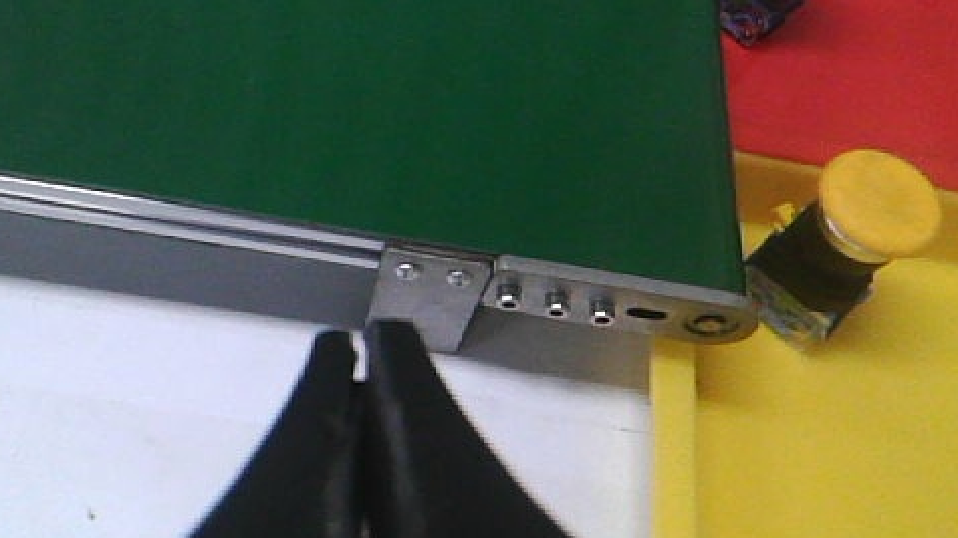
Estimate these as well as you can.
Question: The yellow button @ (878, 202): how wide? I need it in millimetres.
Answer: 37 mm

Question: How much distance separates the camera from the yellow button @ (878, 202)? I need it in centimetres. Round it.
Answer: 31 cm

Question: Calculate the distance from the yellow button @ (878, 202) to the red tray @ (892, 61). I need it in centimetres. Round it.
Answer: 16 cm

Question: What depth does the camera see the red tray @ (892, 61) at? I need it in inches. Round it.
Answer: 17 in

